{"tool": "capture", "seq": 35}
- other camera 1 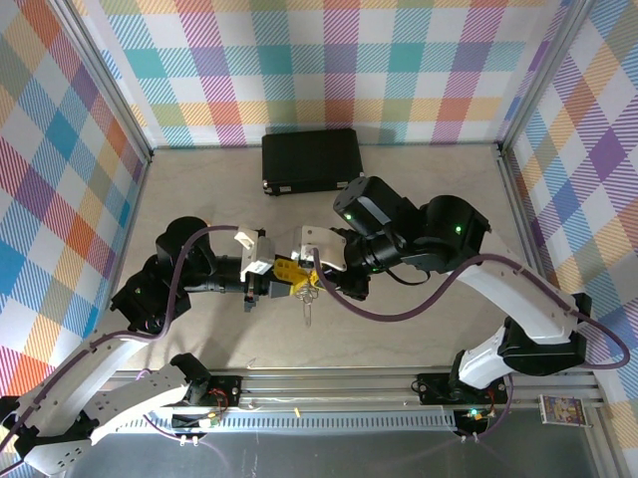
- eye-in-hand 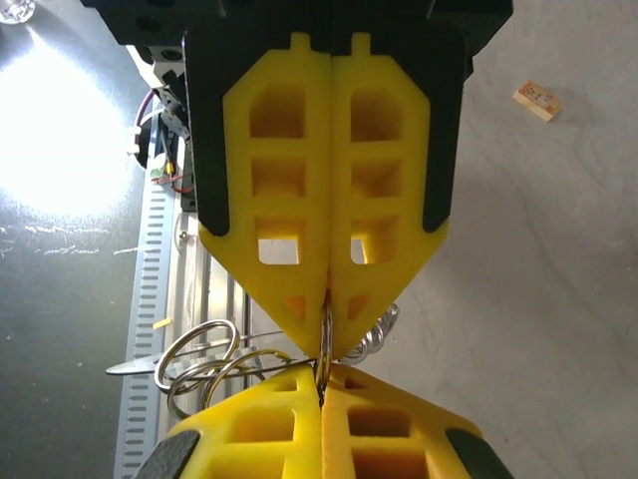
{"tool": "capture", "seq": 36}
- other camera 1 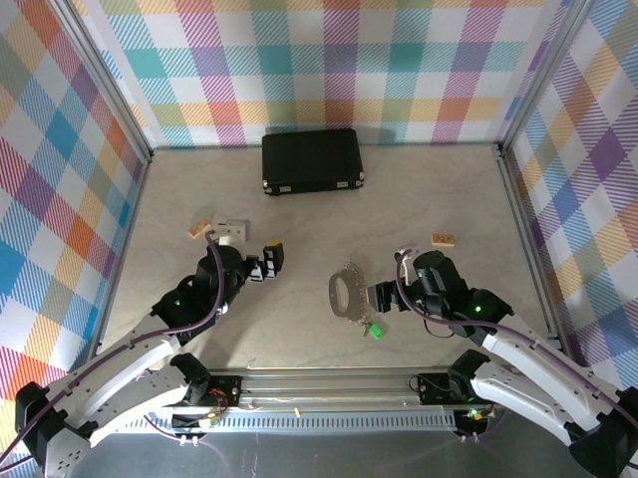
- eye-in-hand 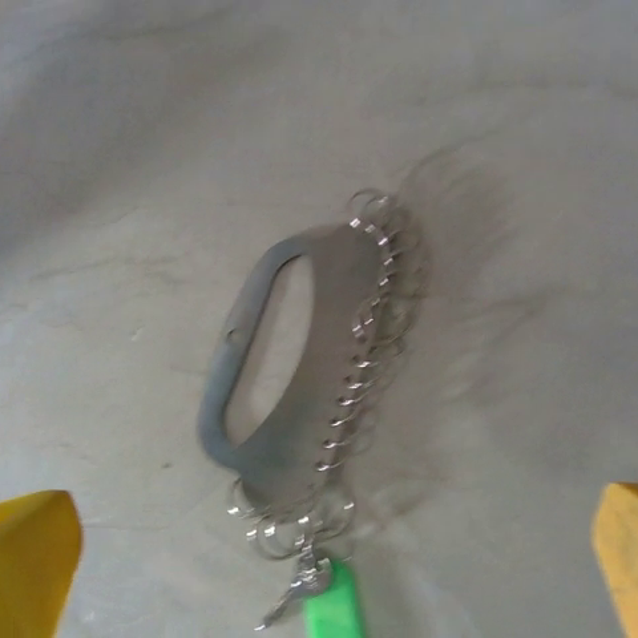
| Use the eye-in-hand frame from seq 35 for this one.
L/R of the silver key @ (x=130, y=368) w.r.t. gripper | left |
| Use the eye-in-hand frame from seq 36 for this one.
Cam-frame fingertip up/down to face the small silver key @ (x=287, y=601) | down |
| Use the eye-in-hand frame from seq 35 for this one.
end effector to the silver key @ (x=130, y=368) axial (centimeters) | 25.3 |
